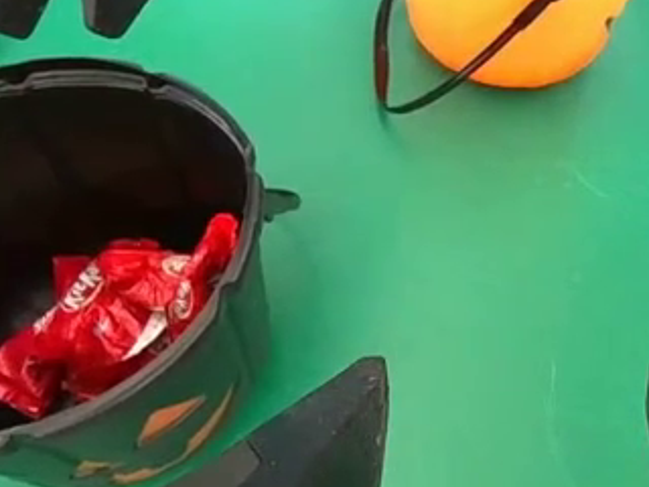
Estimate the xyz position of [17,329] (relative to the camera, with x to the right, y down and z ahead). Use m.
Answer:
(-0.161, 0.047, 0.380)

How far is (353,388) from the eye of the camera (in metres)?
0.091

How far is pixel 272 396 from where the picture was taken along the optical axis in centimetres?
36.4

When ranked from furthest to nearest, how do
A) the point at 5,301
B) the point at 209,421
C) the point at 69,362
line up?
the point at 5,301 > the point at 69,362 > the point at 209,421

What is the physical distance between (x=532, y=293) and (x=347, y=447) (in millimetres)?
328

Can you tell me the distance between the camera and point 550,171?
0.432 metres

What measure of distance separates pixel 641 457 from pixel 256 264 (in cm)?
23.0

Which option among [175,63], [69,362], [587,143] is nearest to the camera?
[69,362]

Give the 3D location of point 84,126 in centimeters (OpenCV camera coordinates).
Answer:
(-11.2, -5.5, 34.0)

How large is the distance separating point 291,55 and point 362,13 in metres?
0.072

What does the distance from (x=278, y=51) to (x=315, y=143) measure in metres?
0.094

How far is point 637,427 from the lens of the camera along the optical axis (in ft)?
1.097

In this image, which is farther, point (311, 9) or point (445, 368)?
point (311, 9)

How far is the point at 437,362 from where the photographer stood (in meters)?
0.365

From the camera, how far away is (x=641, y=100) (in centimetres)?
46.3

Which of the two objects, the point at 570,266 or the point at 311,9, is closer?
the point at 570,266

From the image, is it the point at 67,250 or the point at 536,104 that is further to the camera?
the point at 536,104

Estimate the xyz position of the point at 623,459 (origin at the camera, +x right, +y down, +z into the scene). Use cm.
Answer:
(16.0, 11.6, 32.6)

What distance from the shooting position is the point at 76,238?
15.39 inches

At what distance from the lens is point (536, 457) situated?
331 mm

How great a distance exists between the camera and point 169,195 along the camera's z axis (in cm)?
37.4

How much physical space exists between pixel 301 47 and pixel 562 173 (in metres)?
0.218

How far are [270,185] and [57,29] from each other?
220 mm
